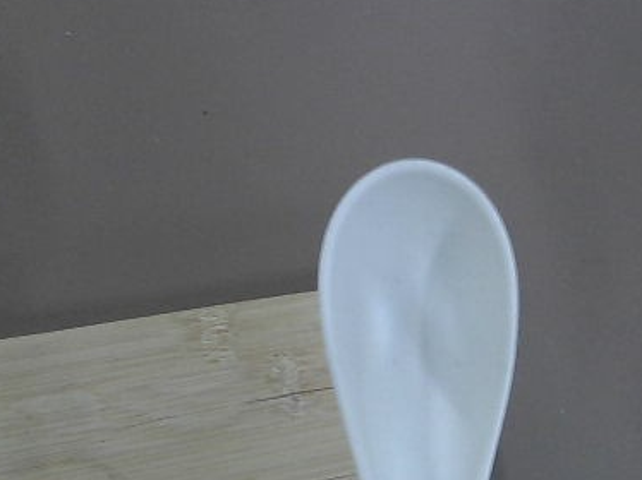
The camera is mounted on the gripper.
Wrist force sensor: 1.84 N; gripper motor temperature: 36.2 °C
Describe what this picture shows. A white spoon extends up from the bottom of the view, in front of a light wooden board on a plain grey-brown surface.
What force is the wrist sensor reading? 1.84 N
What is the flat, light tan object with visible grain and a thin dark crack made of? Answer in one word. Wood
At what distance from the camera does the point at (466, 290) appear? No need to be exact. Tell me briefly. About 17 cm from the camera.
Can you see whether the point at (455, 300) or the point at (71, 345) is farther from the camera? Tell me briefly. The point at (71, 345) is the farther one.
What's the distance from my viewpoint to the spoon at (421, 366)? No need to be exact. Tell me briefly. Somewhere near 16 cm.
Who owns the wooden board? The photo can't tell me who owns it.
